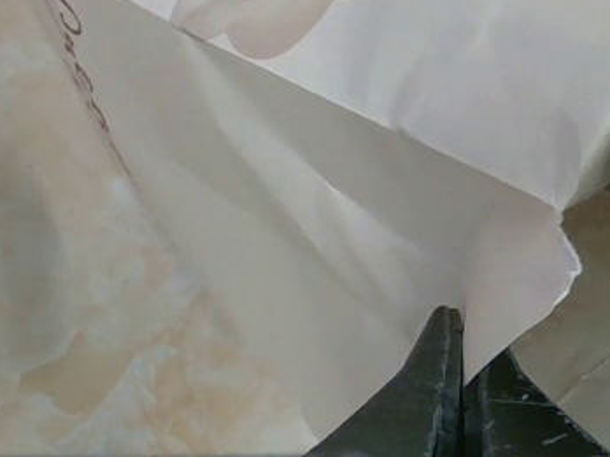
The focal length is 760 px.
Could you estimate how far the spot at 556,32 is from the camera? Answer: 11.8 cm
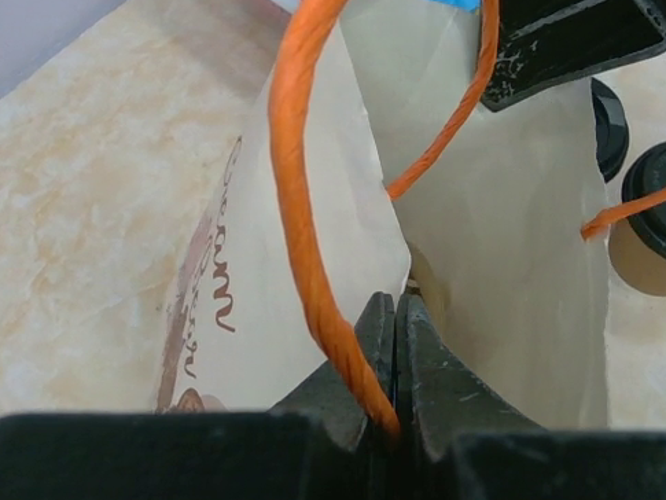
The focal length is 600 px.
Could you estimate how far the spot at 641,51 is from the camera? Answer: 16.7 cm
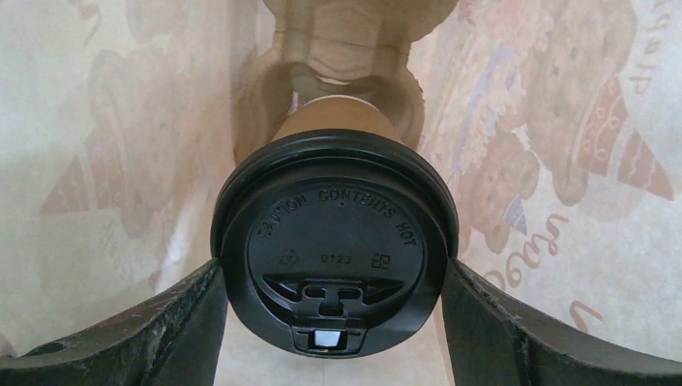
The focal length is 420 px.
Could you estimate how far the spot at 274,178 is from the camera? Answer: 12.8 cm
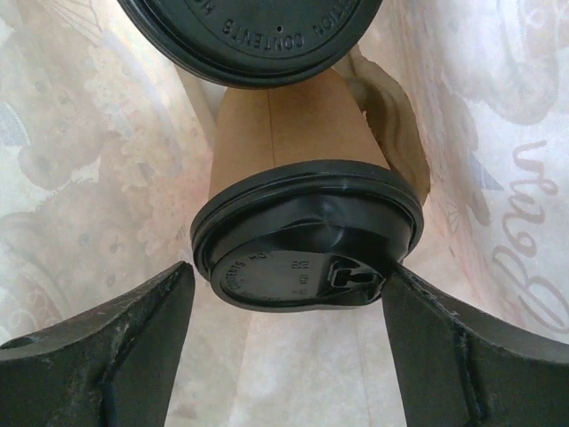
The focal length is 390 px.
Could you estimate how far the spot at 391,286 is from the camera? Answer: 13.3 cm
